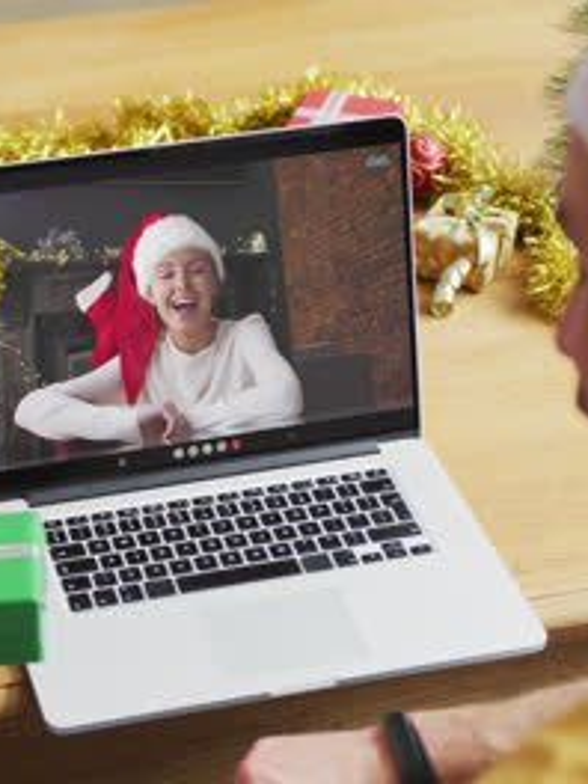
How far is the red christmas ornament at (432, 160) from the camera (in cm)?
146.7
